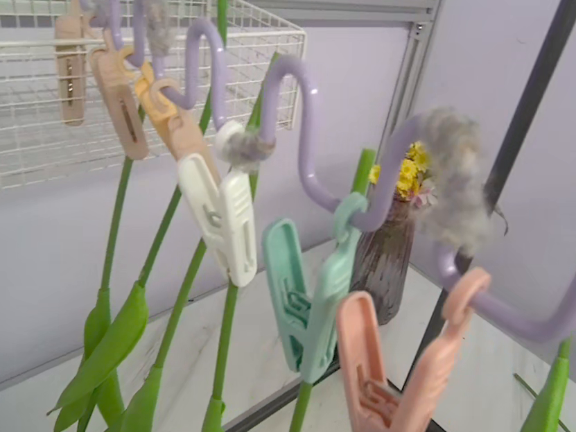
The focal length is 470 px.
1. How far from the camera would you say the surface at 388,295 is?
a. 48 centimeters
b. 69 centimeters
b.
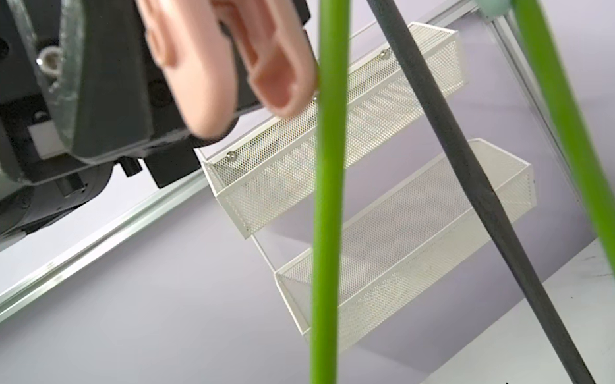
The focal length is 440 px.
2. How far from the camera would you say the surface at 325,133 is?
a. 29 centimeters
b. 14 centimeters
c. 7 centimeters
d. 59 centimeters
c.
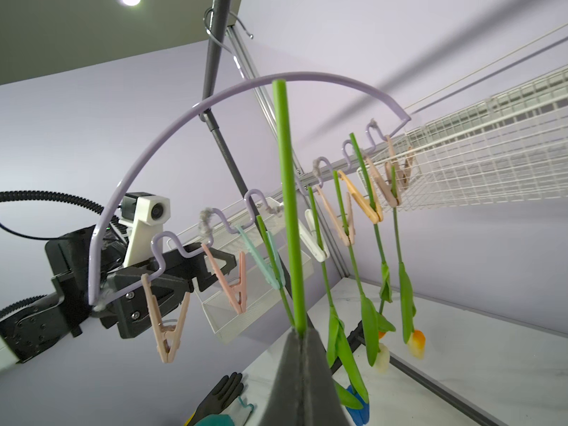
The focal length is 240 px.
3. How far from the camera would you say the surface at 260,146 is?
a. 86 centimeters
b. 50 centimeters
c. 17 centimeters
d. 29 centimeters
a.
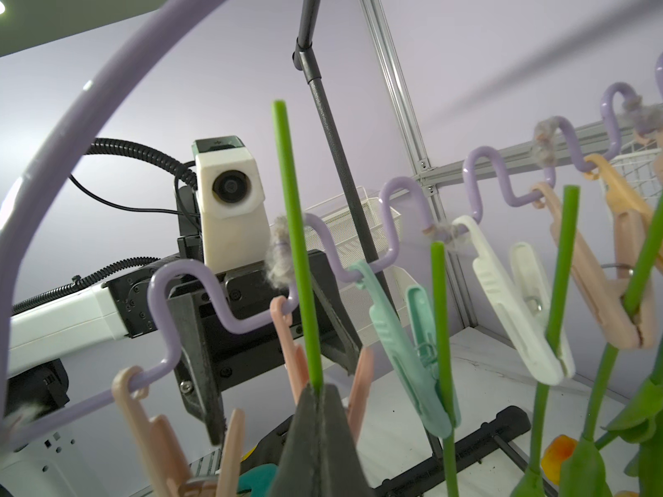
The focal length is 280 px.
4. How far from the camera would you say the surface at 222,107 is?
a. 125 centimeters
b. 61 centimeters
b.
